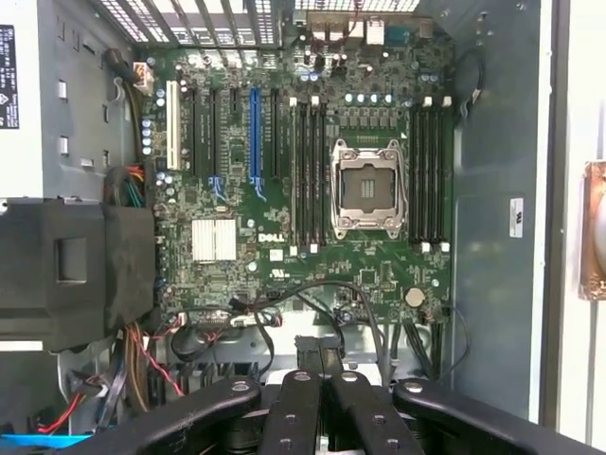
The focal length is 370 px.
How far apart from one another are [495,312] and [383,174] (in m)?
0.170

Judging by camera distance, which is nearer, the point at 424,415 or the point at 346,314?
the point at 424,415

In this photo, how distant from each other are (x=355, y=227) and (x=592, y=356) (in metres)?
0.335

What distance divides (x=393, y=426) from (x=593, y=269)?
47.2 centimetres

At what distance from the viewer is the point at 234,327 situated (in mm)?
399

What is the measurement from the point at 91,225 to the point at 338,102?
0.862 ft

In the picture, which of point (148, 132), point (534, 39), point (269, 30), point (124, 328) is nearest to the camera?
point (534, 39)

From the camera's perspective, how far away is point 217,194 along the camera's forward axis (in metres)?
0.375

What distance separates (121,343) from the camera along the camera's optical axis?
33.1 centimetres

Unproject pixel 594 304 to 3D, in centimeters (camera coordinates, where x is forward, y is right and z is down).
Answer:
(44.0, 34.9, 8.7)

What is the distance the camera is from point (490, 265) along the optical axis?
32.7 centimetres

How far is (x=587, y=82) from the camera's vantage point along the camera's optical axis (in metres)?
0.425

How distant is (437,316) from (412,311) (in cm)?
2.9

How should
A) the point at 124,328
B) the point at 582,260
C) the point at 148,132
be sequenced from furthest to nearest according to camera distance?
the point at 582,260
the point at 148,132
the point at 124,328

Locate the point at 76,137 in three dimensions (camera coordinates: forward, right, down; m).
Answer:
(0.279, -0.171, -0.071)

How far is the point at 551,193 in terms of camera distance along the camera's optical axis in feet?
0.820

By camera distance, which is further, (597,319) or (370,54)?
(597,319)

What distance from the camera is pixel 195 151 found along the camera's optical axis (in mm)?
384

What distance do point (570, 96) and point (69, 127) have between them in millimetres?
351

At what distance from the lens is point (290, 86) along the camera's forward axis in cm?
38.9

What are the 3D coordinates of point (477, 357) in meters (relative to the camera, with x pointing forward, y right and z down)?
(0.347, 0.165, 0.118)

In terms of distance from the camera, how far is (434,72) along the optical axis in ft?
1.295

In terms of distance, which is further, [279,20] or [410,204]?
[410,204]
